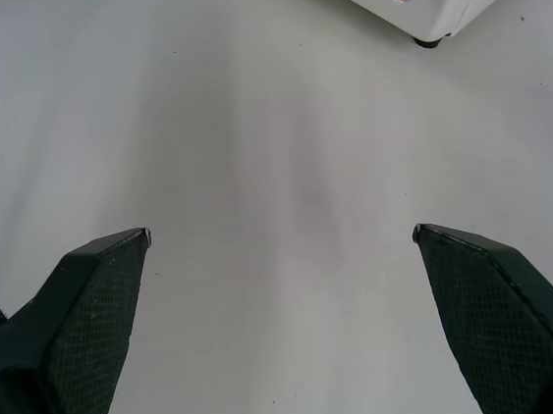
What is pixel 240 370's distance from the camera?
14.8 centimetres

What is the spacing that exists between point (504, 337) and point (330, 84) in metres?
0.189

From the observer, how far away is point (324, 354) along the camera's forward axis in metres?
0.155

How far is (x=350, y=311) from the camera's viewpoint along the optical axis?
0.163m

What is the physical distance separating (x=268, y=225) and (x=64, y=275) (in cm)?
12.3

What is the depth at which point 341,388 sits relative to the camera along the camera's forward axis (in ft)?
0.487

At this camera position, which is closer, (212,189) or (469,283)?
(469,283)

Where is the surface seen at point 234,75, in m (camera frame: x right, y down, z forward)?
(-0.026, -0.080, 0.234)

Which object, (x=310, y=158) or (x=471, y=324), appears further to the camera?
(x=310, y=158)

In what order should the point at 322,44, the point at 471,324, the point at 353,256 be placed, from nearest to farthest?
1. the point at 471,324
2. the point at 353,256
3. the point at 322,44

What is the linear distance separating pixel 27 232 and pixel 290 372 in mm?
138

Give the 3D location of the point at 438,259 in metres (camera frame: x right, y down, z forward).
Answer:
(0.038, 0.012, 0.092)

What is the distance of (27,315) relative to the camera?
2.34 inches

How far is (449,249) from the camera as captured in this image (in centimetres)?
8.7

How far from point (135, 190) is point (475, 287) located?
0.530 feet

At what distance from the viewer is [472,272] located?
3.03 inches

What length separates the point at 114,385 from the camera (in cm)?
7.5

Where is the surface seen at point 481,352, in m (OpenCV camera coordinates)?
(0.039, 0.028, 0.073)

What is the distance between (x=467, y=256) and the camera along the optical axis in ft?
0.260

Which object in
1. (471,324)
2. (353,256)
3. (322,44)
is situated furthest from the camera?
(322,44)

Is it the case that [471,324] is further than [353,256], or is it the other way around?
[353,256]

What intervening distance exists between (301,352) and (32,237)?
0.134 m

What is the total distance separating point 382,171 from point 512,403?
14.7 centimetres
